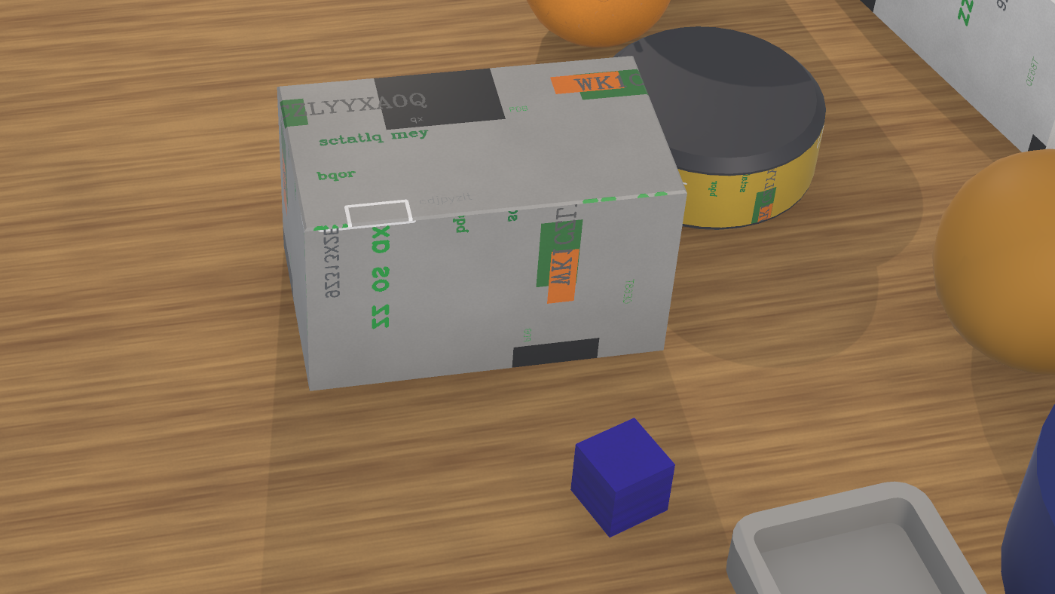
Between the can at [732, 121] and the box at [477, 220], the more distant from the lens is the can.
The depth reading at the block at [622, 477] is 614 millimetres.
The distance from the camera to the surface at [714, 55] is 748 millimetres.
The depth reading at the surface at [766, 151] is 709 millimetres.
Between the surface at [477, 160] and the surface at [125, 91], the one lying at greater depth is the surface at [125, 91].
